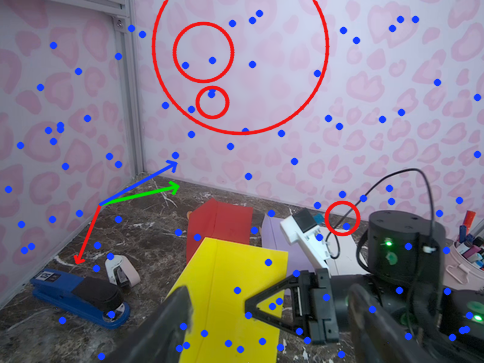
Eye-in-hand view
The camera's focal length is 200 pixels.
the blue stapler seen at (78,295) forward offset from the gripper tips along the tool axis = 5.0 inches
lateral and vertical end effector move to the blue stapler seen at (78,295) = left 10.7 inches, then down 7.1 inches
